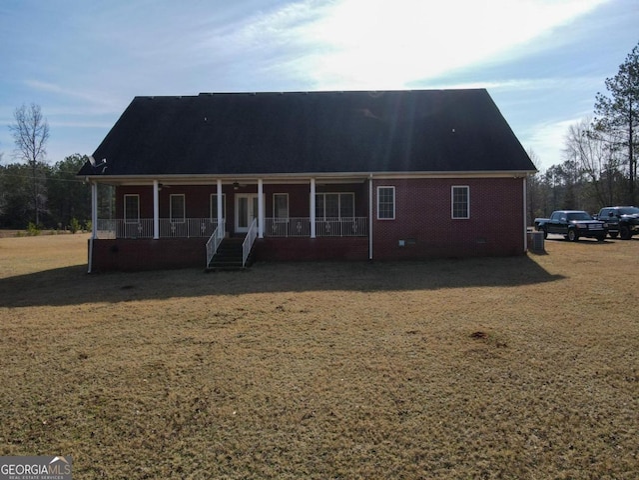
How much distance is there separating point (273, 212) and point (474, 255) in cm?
923

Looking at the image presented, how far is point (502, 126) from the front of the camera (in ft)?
62.8

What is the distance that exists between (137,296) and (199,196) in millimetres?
9086

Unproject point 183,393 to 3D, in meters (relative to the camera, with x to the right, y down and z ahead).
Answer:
(-1.68, 1.89, 5.08)

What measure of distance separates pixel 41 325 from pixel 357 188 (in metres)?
13.9

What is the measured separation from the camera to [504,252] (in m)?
17.4

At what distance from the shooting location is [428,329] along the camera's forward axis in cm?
739

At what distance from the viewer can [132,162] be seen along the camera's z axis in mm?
17875

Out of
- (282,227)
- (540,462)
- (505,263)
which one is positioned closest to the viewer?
(540,462)

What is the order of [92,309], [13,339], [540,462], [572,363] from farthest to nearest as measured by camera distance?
[92,309] → [13,339] → [572,363] → [540,462]

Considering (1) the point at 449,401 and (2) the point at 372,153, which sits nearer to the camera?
(1) the point at 449,401

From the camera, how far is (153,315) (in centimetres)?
895

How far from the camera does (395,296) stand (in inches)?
411

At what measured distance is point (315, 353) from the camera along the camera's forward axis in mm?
6312

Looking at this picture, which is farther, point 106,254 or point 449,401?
point 106,254

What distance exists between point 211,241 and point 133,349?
9.88 metres

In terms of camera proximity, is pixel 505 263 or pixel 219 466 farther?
pixel 505 263

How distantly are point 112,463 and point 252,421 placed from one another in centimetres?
136

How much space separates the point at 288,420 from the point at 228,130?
56.3ft

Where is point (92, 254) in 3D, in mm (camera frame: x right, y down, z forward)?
(-9322, 594, 16891)

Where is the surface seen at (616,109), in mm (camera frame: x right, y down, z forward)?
(25462, -11169, 35281)

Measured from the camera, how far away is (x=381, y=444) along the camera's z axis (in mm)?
4035

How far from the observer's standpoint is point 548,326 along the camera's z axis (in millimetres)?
7277
